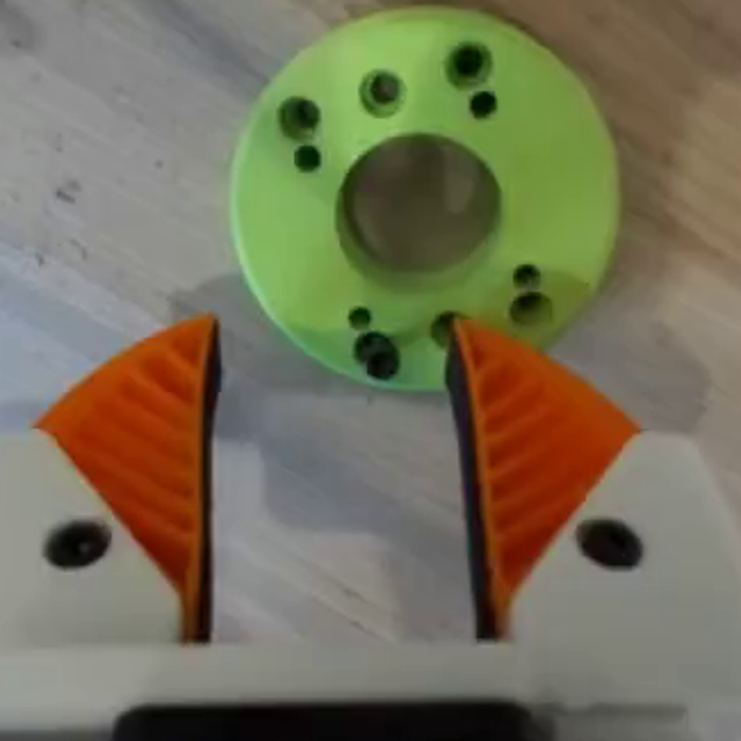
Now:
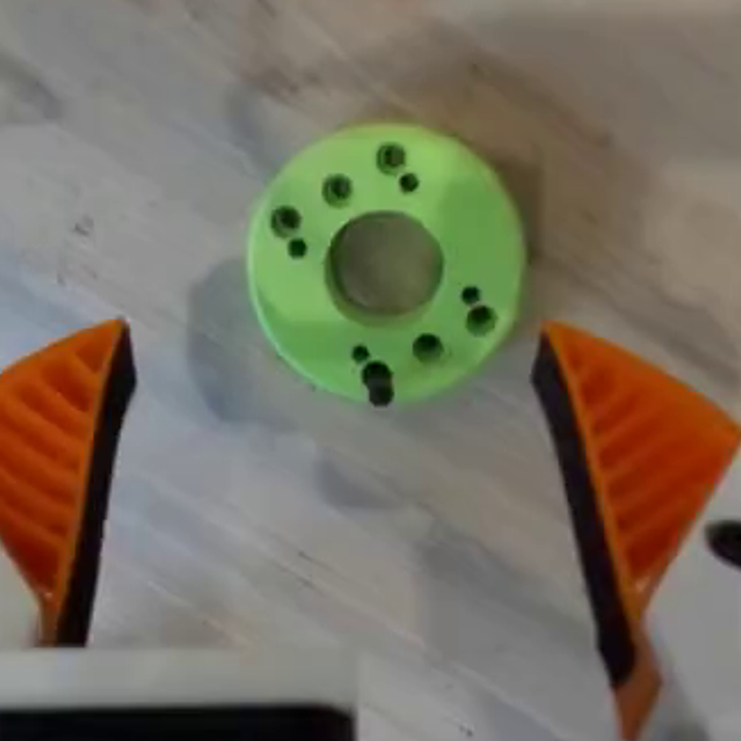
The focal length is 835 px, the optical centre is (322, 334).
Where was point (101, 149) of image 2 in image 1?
[87, 90]
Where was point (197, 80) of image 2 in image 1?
out of view
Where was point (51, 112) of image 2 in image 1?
[21, 40]
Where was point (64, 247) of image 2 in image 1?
[43, 217]
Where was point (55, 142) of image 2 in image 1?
[26, 80]
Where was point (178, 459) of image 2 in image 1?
hidden
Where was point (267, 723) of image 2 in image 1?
on the gripper
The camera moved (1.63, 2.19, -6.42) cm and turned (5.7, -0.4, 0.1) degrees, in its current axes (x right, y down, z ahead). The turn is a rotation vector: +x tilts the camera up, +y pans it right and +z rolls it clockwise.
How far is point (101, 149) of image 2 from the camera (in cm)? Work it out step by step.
Match in image 1: (87, 90)
Lens distortion: small
Without the rotation = (87, 90) rotated by (-5.7, 0.4, -0.1) degrees = (98, 179)
Parallax in y = 179 − 149 = 30 px
Pixels from centre = 179 − 334 = -155 px
Depth = (focal length × move down − pixels from centre × move ahead) ÷ parallax = (835 × 2.19 − (-155) × (-6.42)) ÷ 30 = (1828.65 − 995.1) ÷ 30 = 833.55 ÷ 30 = 27.8 cm
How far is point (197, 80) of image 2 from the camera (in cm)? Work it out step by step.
Match in image 1: out of view, so can't triangulate
Depth by eye ≈ 27.2 cm
